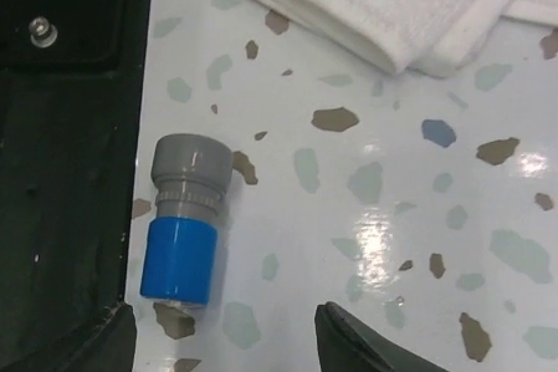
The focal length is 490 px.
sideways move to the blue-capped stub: 0.016 m left
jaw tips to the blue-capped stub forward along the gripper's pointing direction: 0.038 m
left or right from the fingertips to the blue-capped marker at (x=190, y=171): left
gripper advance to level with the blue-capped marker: 0.064 m
